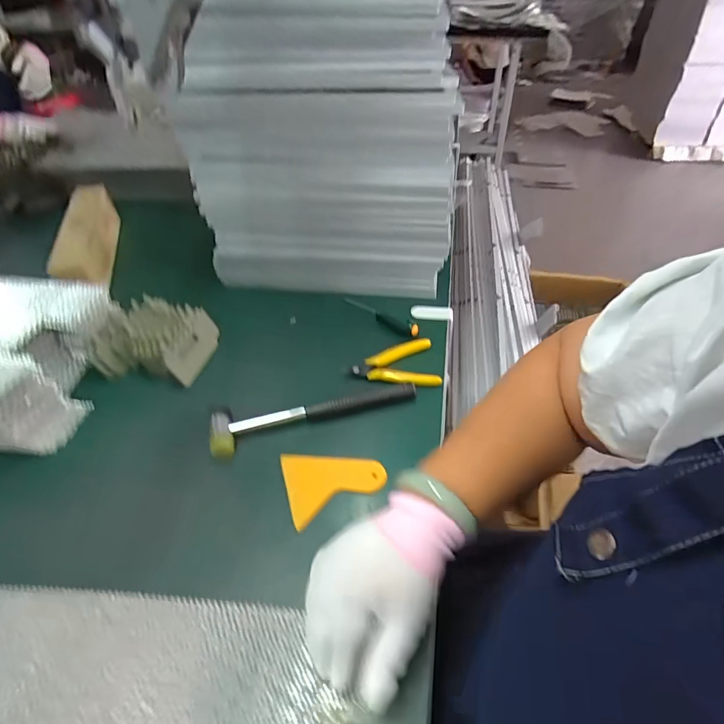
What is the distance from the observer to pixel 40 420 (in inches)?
18.89

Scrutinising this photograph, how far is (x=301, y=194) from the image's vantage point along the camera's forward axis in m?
0.577

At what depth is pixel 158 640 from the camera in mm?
331

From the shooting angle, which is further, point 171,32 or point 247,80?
point 247,80

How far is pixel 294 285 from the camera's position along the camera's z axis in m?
0.667

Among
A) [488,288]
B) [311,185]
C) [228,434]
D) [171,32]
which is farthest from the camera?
[488,288]

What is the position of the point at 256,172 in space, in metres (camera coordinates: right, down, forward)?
(-0.128, -0.234, 0.567)

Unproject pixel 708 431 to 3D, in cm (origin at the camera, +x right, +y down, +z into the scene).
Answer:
(16.9, 3.4, 18.5)

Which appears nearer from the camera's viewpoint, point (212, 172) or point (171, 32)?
point (171, 32)

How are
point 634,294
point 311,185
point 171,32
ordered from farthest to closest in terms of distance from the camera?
point 311,185, point 171,32, point 634,294

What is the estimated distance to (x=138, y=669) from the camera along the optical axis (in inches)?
12.63

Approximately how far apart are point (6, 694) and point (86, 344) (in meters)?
0.355

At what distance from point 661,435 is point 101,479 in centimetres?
58.5

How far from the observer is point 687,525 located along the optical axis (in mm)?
153

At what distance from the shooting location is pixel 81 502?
1.685 feet

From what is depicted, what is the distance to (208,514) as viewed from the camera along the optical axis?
0.550 meters

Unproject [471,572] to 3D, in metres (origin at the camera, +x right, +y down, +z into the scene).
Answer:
(0.121, 0.234, 0.429)

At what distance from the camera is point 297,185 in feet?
1.873

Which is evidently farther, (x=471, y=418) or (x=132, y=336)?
(x=132, y=336)

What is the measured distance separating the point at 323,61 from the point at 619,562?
0.555 metres

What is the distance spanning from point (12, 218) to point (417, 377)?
35.61 inches

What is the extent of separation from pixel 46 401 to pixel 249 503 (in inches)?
9.99

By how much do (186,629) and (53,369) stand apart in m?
0.350
